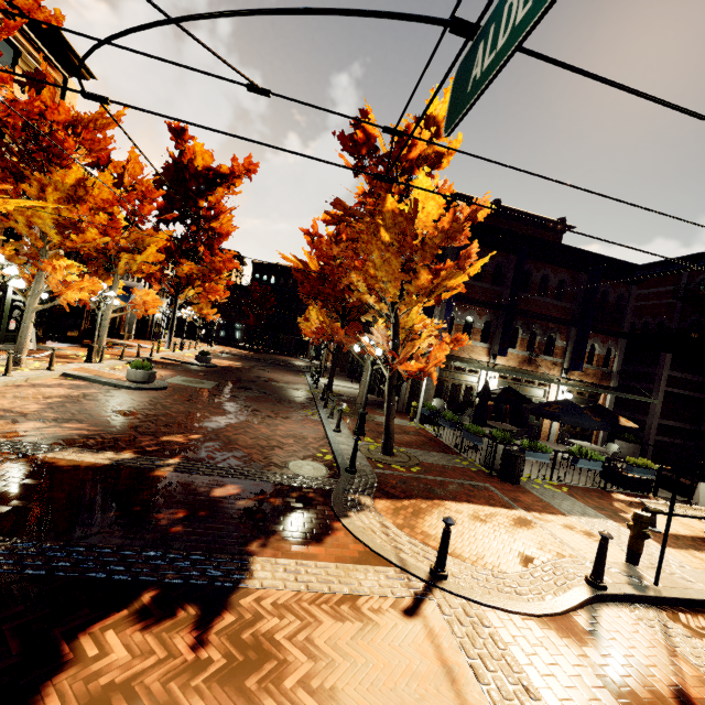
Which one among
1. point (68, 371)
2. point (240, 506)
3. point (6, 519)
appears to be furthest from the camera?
point (68, 371)

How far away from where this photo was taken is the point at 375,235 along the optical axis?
9320mm

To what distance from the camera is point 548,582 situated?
5504 mm

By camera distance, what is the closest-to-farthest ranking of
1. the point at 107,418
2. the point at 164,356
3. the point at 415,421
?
the point at 107,418 < the point at 415,421 < the point at 164,356

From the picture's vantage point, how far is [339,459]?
9.21 m

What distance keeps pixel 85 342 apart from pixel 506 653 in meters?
27.6

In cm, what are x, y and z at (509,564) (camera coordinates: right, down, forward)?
(263, 355, 590)

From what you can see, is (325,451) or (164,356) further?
(164,356)

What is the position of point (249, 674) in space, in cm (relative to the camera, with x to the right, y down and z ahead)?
(-94, 294, 322)

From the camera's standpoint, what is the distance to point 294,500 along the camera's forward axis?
22.2 feet

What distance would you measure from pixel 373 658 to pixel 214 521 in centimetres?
310

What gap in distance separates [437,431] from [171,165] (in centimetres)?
2529

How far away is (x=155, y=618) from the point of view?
362 centimetres

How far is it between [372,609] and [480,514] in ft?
13.1

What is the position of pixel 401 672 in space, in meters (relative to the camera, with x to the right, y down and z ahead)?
(0.49, 3.21, 3.54)

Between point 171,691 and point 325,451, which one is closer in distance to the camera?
point 171,691

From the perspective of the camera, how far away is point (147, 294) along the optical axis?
18422mm

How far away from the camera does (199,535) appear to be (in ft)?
16.8

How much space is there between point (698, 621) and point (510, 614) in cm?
328

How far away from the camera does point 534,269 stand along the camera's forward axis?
17312mm

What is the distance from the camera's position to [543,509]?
854 cm

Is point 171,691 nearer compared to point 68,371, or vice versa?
point 171,691

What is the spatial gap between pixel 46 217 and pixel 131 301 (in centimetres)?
756
